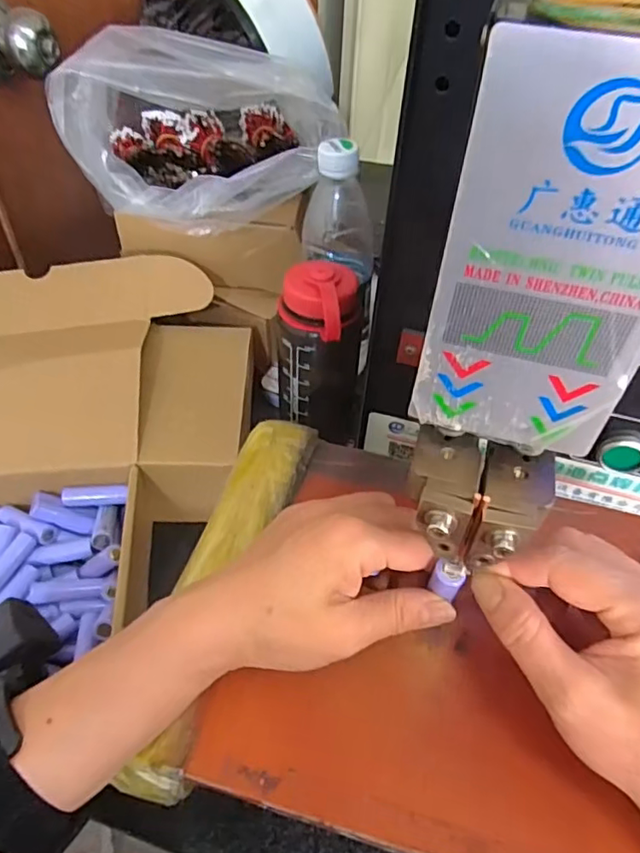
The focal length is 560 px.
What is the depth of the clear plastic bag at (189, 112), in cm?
51.7
